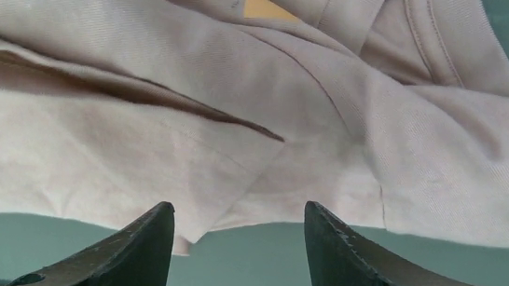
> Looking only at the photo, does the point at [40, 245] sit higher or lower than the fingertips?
lower
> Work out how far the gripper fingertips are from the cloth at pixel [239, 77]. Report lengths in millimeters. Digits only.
53
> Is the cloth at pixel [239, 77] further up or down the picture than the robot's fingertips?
up
